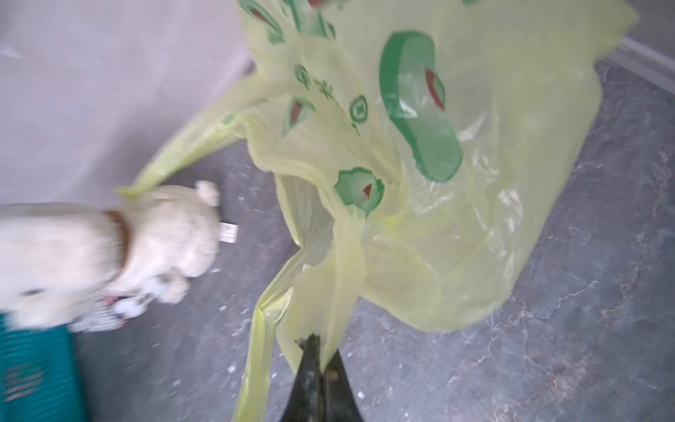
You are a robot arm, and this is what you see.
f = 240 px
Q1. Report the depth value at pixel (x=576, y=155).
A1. Roughly 21.2 centimetres.

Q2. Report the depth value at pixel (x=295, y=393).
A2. Roughly 6.5 centimetres.

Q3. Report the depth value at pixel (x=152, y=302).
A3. Roughly 39.5 centimetres.

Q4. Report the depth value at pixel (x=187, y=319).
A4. Roughly 36.1 centimetres.

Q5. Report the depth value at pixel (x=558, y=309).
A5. Roughly 20.4 centimetres.

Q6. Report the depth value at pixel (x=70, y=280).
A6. Roughly 18.8 centimetres.

